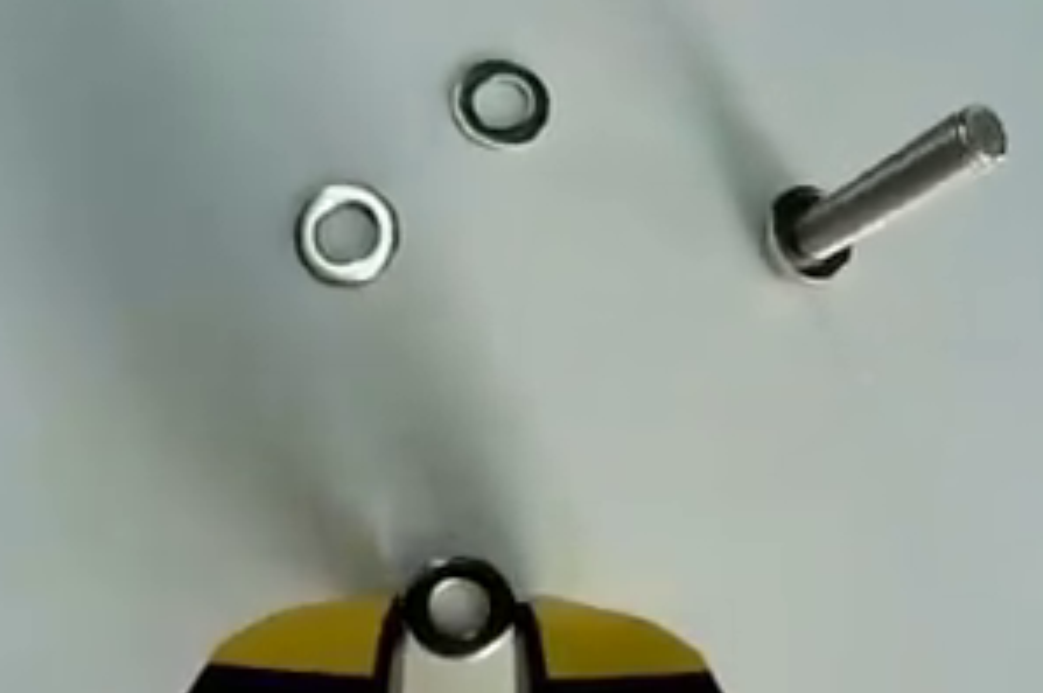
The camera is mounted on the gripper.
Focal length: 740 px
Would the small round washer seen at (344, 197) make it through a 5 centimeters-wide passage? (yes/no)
yes
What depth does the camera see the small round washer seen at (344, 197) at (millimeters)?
140 millimeters from the camera.
